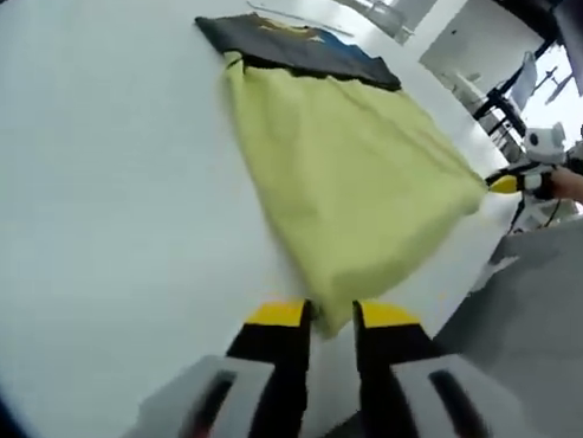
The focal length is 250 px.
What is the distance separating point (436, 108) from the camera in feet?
1.456

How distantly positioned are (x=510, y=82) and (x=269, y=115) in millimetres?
1105

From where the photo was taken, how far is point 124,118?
0.139 metres

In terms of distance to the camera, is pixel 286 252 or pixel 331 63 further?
pixel 331 63

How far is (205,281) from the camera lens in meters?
0.116

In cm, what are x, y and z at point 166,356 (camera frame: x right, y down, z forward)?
(-5.9, 6.3, 9.0)

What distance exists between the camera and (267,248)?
0.454 feet

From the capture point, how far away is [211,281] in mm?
117

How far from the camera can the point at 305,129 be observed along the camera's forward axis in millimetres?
193

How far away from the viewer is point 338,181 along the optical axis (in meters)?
0.182

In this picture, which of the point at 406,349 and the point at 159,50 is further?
the point at 159,50

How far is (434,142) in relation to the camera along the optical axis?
30.8 cm

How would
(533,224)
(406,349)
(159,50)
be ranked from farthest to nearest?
(533,224)
(159,50)
(406,349)

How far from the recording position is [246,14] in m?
0.302

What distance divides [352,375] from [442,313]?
9.6cm

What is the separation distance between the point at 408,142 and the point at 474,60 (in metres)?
5.221

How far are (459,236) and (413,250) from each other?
0.298 ft

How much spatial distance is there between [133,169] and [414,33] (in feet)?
15.312

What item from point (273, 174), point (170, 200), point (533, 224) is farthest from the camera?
point (533, 224)

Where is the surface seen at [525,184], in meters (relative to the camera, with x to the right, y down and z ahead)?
(0.372, -0.046, 0.264)

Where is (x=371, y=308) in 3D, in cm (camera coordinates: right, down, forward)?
(3.4, 4.1, 10.2)

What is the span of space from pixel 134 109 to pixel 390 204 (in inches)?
8.59

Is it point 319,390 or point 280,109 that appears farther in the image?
point 280,109
